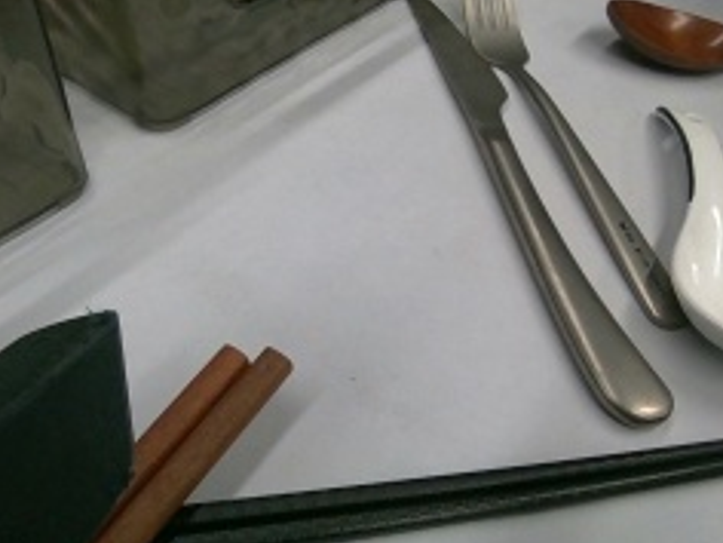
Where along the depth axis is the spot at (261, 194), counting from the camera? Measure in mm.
Roughly 209 millimetres
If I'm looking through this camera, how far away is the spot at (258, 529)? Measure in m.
Roughly 0.138 metres
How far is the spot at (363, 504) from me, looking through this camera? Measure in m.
Roughly 0.143 metres
